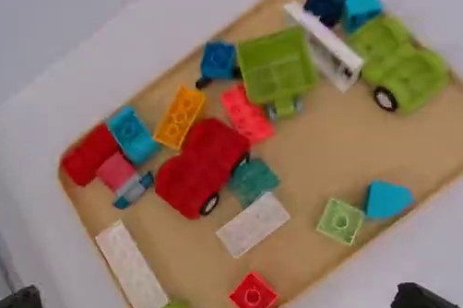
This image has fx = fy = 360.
Question: Estimate how far the red car located at (x=190, y=179) sits to the left or right of the gripper tips.
Answer: 2.7cm left

Question: Are my fingertips within 30cm of the teal block located at (x=254, y=179)?
Answer: Yep

Question: how far ahead of the gripper tips is the orange block located at (x=172, y=129) along its axis
Answer: ~28.0cm

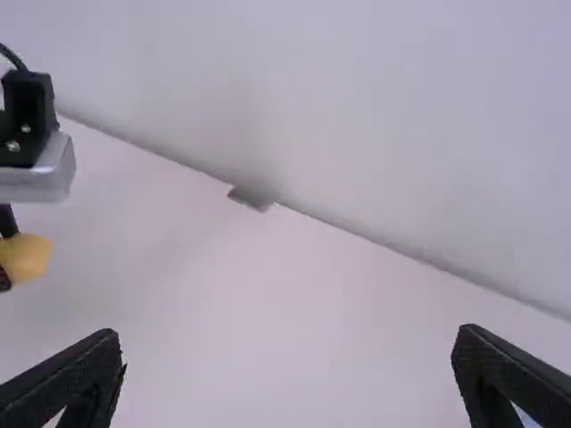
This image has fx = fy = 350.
Question: Estimate how far the small yellow block located at (x=24, y=253) sits to the left or right of the gripper tips.
Answer: 18.9cm left

Question: how far ahead of the gripper tips is the small yellow block located at (x=24, y=253) along its axis
Answer: ~14.1cm

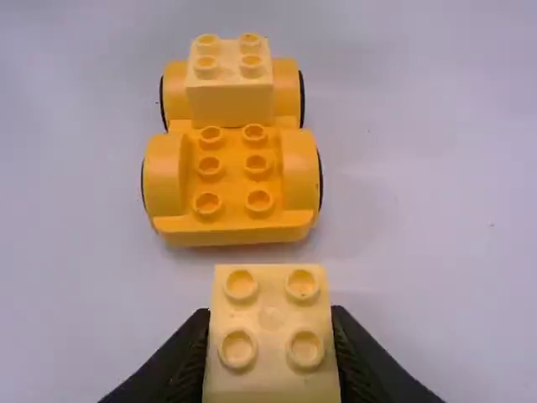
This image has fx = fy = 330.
Question: Estimate how far the studded yellow block located at (x=241, y=185) sits to the left or right of the gripper tips.
Answer: 1.0cm left

Question: how far ahead of the gripper tips is the studded yellow block located at (x=241, y=185) along its axis
Answer: ~3.3cm

